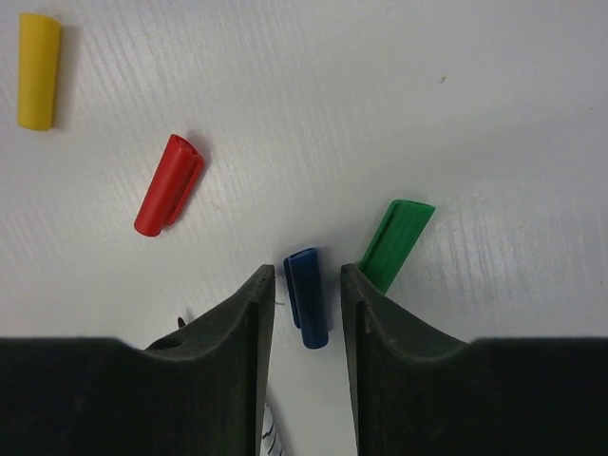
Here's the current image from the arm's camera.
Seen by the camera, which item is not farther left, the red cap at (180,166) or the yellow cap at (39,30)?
The red cap
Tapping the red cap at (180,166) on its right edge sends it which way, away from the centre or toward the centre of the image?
Away from the centre
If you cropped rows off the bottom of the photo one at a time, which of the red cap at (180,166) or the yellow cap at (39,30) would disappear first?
The red cap
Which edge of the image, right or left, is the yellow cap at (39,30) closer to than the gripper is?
Left
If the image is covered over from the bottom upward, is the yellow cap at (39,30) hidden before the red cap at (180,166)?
No
